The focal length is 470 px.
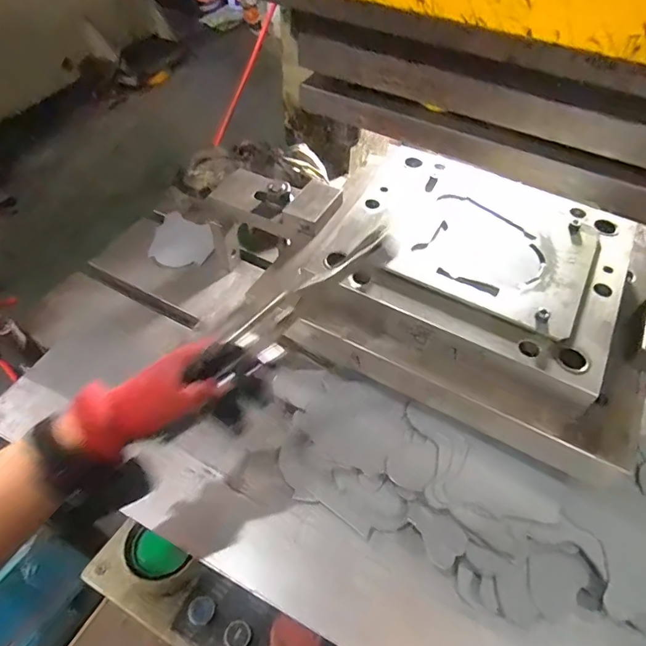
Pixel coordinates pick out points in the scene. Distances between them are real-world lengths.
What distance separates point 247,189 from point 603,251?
471 millimetres

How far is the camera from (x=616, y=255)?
54.3cm

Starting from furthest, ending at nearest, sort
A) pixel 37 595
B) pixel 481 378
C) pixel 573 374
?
1. pixel 37 595
2. pixel 481 378
3. pixel 573 374

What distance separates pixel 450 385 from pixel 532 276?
0.493 feet

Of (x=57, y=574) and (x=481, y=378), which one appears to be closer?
(x=481, y=378)

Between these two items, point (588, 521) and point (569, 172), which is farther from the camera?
point (569, 172)

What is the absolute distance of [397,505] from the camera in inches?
20.66

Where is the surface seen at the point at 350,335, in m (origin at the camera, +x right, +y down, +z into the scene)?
(0.031, 0.014, 0.525)

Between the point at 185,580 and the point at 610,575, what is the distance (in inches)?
18.75

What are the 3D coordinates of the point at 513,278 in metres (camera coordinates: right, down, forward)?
(0.208, -0.048, 0.512)

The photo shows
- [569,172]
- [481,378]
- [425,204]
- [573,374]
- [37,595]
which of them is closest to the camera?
[573,374]

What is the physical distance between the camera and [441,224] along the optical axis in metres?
0.566

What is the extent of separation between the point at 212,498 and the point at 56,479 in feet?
0.807

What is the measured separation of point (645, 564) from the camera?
1.664 ft

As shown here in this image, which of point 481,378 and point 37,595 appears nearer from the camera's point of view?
point 481,378

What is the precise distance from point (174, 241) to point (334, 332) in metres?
0.424

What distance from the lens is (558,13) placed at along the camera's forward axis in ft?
0.574

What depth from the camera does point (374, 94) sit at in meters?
0.355

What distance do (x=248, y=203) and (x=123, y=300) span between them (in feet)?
0.787

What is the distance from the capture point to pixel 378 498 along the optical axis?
529mm

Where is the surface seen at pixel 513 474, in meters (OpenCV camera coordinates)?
(0.208, 0.166, 0.511)

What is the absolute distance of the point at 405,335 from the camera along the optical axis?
0.501 metres

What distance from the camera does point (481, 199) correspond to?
59.5 centimetres
